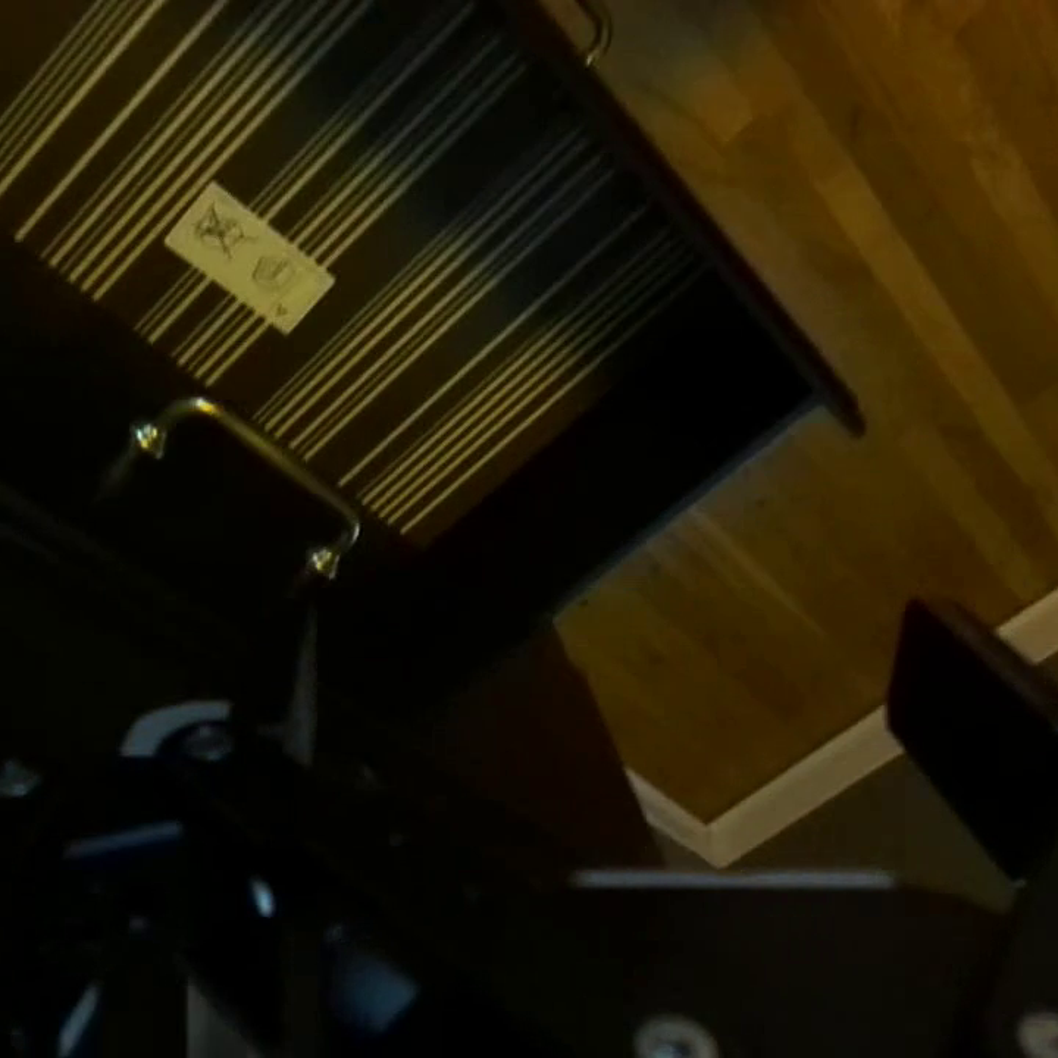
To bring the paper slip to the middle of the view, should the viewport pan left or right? left
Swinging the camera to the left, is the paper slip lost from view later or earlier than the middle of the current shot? later
